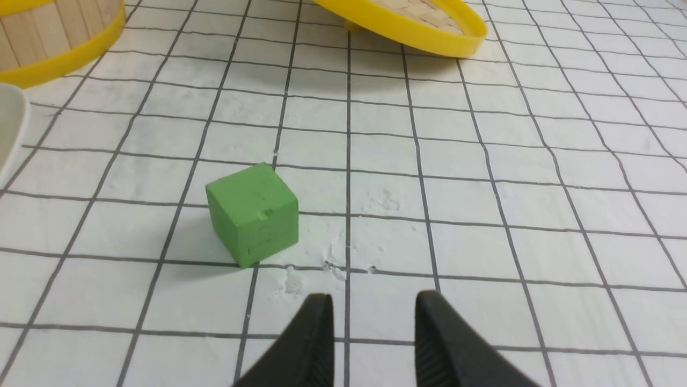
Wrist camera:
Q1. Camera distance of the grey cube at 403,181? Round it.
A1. not found

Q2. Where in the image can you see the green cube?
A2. 253,215

